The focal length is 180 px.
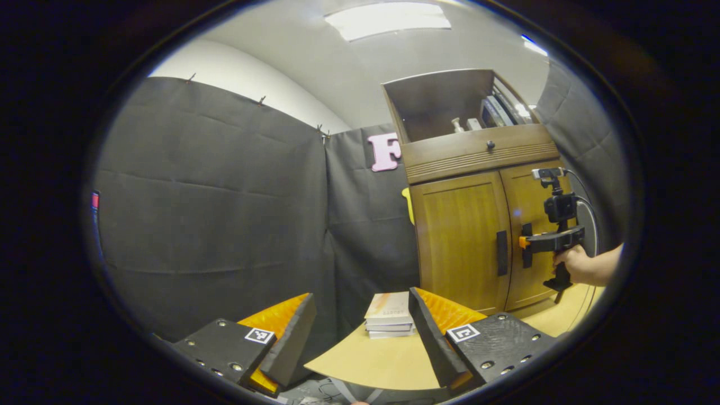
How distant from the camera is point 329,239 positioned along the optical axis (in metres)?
0.928

